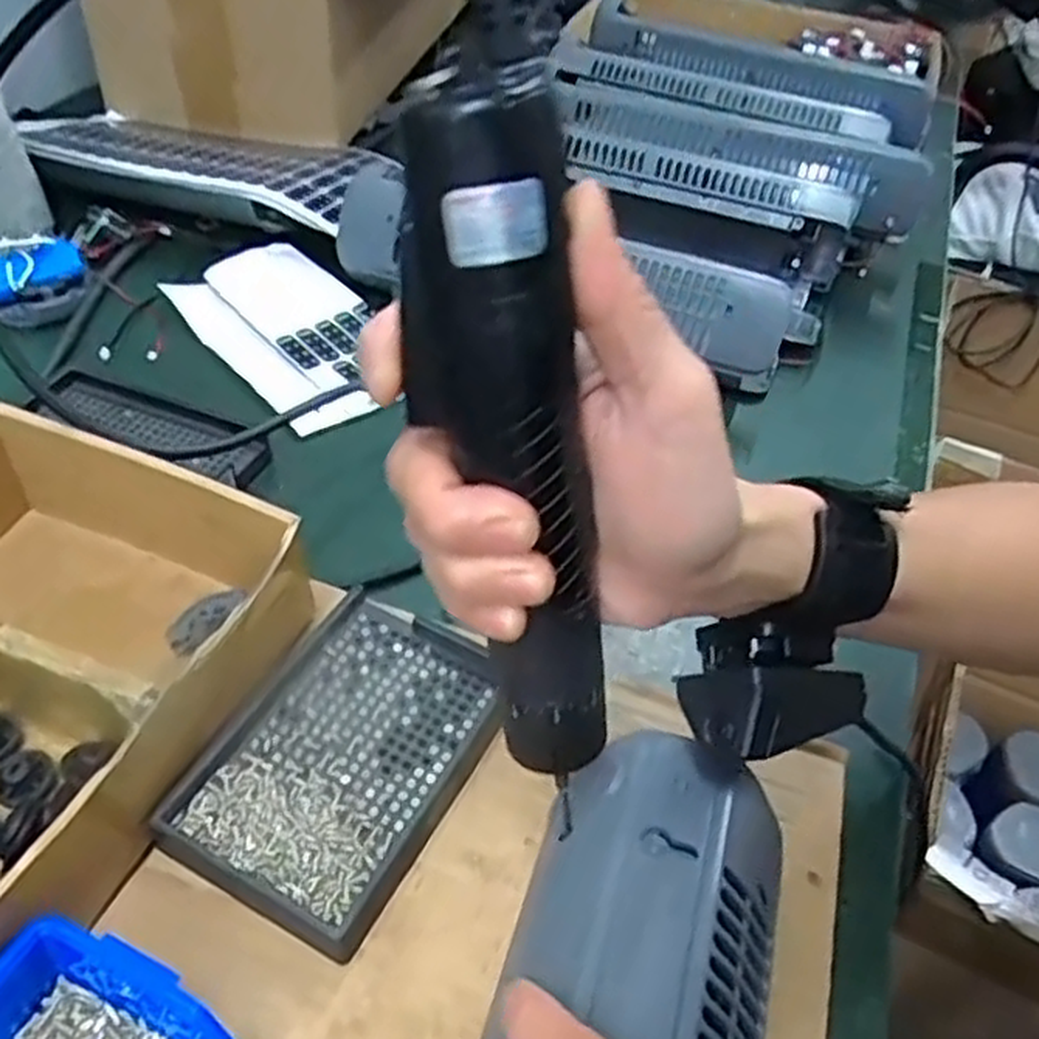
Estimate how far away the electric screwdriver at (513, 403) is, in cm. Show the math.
Edges: (494, 63), (562, 840)
Actual span across the line of sight ~ 21.0 cm
Span in the image = sqrt((562 - 494)**2 + (840 - 63)**2) = 780 px
Focal length ~ 930 px
Distance from the camera = focal length * actual span / span in the image = 930 * 21.0 / 780 = 25.0 cm
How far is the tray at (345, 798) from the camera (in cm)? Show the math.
Edges: (425, 621), (243, 903)
Actual span across the line of sight ~ 14.0 cm
Span in the image = sqrt((425 - 243)**2 + (903 - 621)**2) = 336 px
Distance from the camera = focal length * actual span / span in the image = 930 * 14.0 / 336 = 38.8 cm
